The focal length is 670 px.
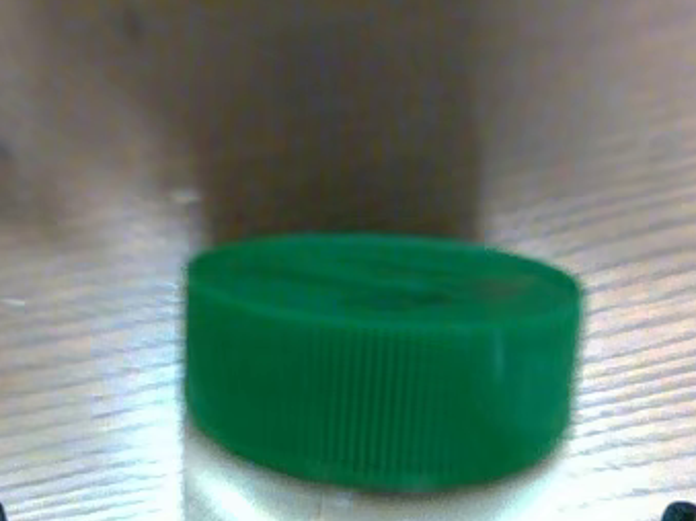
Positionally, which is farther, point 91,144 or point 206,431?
point 91,144

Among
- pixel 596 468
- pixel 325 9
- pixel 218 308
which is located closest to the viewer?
pixel 218 308

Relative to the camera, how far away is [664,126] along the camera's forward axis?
0.144 metres

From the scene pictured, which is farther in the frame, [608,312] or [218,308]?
[608,312]

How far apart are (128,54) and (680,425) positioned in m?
0.149

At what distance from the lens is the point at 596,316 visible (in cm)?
15.2

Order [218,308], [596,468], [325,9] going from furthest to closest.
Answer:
[596,468], [325,9], [218,308]

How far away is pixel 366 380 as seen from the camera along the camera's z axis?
3.38 inches

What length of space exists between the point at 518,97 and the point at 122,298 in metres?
0.093

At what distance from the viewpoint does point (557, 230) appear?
147 mm

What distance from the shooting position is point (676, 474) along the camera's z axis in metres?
0.163

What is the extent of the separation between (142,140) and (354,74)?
1.76 inches

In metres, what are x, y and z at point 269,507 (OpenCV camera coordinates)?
(-0.011, 0.034, 0.089)

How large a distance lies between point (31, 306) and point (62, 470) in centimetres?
4.0

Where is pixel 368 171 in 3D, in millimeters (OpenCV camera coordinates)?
(4, -18, 141)

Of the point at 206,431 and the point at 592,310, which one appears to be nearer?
the point at 206,431

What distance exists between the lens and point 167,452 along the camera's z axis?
0.151 m

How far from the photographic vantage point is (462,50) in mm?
137

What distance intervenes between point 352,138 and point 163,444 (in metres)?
0.081

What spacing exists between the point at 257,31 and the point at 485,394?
0.278 ft

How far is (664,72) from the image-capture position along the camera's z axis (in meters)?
0.141

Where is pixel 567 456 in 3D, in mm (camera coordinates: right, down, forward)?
(53, 47, 159)

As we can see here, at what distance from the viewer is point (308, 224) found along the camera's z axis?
142 millimetres
